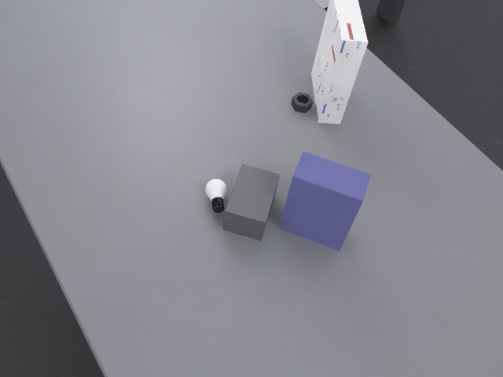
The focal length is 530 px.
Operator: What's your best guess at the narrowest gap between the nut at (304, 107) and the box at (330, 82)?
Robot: approximately 6 mm
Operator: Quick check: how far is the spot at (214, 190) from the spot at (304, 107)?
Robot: approximately 201 mm
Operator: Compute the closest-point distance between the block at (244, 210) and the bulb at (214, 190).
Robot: approximately 5 mm
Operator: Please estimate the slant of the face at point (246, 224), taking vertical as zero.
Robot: approximately 0°
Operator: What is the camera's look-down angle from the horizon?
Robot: approximately 53°
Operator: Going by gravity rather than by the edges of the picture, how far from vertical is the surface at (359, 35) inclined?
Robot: approximately 90°
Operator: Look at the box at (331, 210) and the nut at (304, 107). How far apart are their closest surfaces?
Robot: approximately 162 mm
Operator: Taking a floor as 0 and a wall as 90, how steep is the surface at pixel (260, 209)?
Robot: approximately 0°
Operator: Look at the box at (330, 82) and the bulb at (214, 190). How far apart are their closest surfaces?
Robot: approximately 180 mm
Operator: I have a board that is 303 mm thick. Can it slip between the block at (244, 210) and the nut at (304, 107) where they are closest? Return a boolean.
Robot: false
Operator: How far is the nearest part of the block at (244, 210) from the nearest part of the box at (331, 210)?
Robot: approximately 15 mm
